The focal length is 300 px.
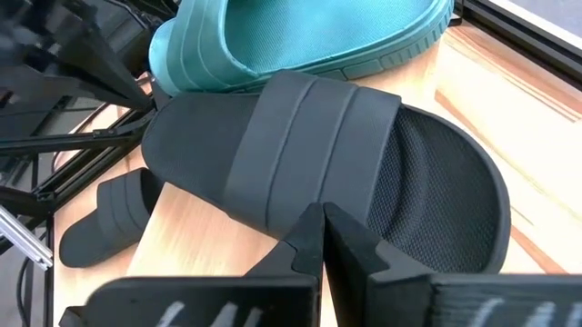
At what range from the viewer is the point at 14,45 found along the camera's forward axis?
0.188 m

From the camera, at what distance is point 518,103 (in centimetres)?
29.8

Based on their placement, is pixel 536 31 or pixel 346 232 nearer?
pixel 346 232

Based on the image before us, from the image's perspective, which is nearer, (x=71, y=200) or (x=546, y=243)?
(x=546, y=243)

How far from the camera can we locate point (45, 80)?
0.681ft

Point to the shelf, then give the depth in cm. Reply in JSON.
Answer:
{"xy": [191, 238], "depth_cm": 20.8}

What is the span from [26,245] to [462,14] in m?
0.750

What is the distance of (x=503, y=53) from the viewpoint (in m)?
0.324

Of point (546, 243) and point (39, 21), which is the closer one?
point (39, 21)

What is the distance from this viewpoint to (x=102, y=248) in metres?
0.419

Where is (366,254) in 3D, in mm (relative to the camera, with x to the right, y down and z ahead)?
(16, 21, 67)

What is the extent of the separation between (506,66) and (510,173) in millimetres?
124

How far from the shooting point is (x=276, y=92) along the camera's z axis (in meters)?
0.161

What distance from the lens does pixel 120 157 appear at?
1.747 feet

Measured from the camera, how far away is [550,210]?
0.836 ft

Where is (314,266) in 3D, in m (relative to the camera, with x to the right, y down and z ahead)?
(0.004, 0.021, 0.061)

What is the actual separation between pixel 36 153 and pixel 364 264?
0.575m

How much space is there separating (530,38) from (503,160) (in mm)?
134
